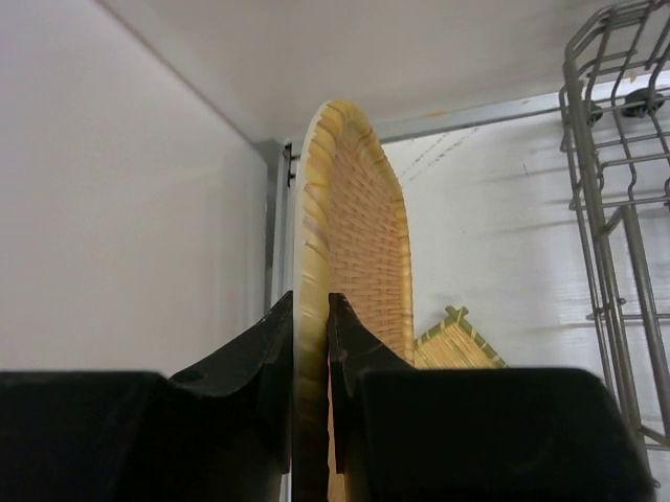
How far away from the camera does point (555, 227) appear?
433mm

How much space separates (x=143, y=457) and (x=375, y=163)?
0.183 meters

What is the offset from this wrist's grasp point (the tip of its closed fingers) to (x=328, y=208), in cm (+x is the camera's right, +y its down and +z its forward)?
(0.3, -3.1, -2.5)

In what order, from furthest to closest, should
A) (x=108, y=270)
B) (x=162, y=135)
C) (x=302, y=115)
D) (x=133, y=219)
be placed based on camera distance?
(x=302, y=115)
(x=162, y=135)
(x=133, y=219)
(x=108, y=270)

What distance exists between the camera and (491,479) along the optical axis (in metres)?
0.029

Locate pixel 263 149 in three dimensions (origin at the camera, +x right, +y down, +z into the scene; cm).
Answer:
(-11.3, -16.4, 62.2)

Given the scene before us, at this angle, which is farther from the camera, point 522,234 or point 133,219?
point 522,234

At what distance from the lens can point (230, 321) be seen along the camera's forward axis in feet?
1.741

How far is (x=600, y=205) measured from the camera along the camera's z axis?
279mm

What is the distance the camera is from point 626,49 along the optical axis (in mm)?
356

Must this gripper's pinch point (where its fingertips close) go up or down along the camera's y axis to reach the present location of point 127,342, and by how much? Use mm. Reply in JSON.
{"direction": "down", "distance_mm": 63}

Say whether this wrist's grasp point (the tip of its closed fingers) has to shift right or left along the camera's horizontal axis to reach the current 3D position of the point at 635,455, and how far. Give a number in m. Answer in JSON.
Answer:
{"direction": "right", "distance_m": 0.028}

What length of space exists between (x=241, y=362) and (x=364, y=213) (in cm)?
12.7

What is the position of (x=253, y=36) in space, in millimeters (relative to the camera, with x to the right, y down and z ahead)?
(-84, -222, 408)

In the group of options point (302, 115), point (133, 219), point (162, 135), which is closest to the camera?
point (133, 219)

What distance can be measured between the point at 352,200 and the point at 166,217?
31.7cm

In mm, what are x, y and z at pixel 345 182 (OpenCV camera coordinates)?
(4, -32, 177)

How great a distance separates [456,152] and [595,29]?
0.187 m

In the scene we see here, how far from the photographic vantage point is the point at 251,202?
23.69 inches

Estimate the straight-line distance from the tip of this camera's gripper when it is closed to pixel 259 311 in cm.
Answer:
45.4

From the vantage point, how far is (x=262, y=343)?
0.307 ft

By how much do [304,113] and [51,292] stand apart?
0.358 meters

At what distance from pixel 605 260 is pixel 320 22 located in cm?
32.2

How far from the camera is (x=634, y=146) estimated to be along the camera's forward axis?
424 mm

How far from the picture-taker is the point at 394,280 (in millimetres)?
237

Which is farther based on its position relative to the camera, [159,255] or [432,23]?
[159,255]

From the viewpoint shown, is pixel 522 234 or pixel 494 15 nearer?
pixel 494 15
